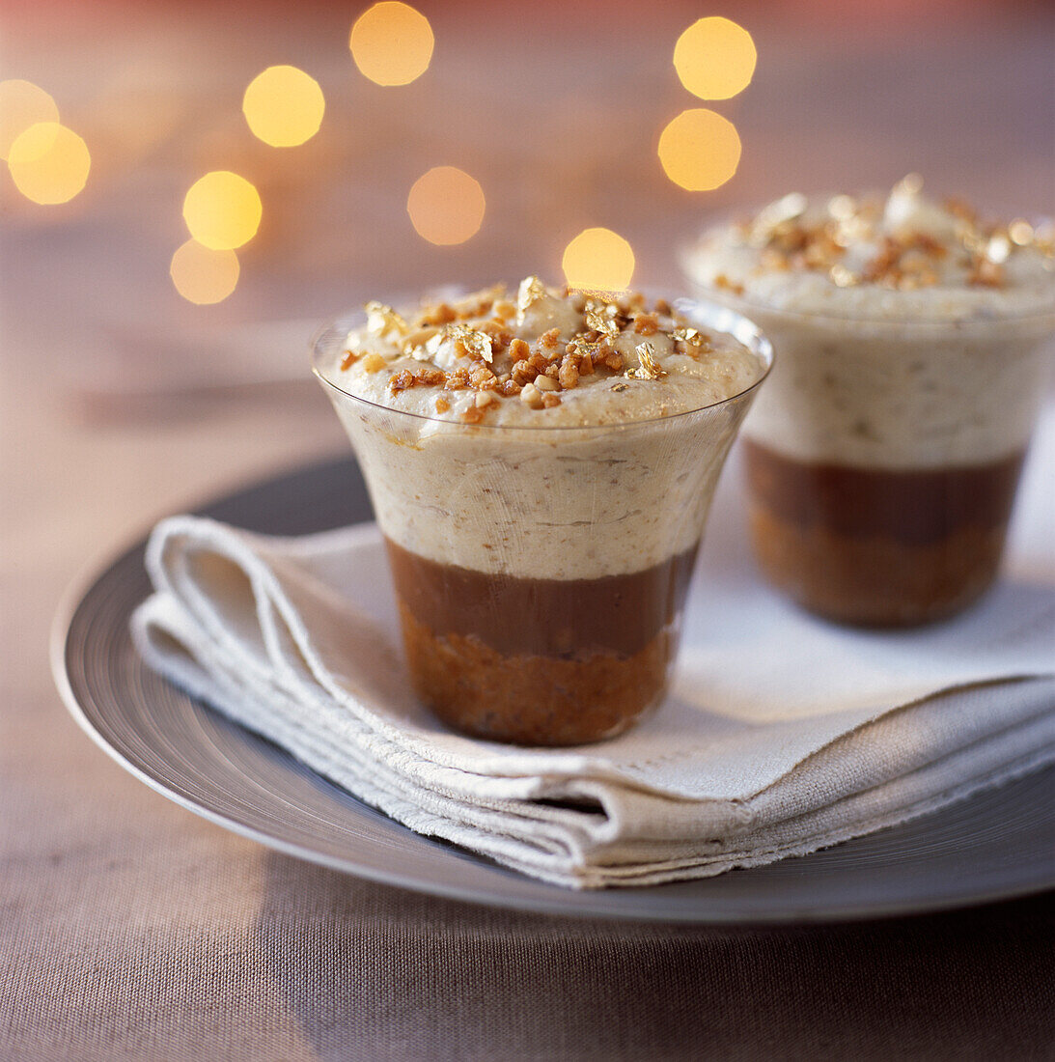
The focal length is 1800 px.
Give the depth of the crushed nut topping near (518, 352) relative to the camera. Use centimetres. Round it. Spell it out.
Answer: twenty-seven centimetres
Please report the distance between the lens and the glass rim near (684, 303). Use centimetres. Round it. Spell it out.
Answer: thirty-one centimetres
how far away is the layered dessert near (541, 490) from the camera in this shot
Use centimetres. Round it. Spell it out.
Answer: twenty-seven centimetres
